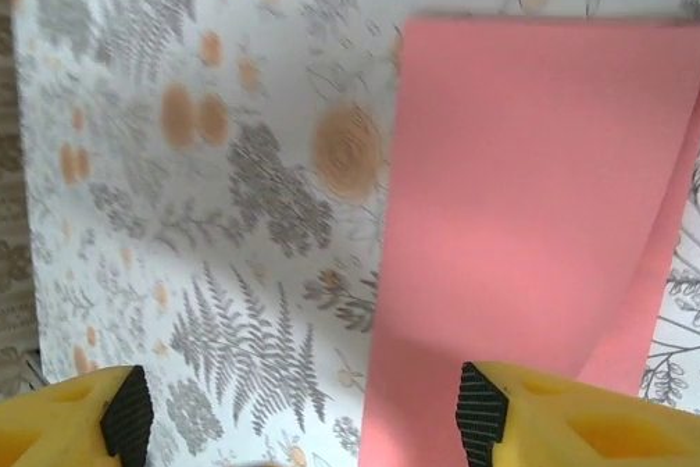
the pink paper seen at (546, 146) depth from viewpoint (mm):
171
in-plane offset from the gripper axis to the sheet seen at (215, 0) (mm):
left: 45, up: 36
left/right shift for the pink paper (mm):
right: 78
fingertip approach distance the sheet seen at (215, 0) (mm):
244
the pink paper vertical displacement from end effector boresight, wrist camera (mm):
up: 9
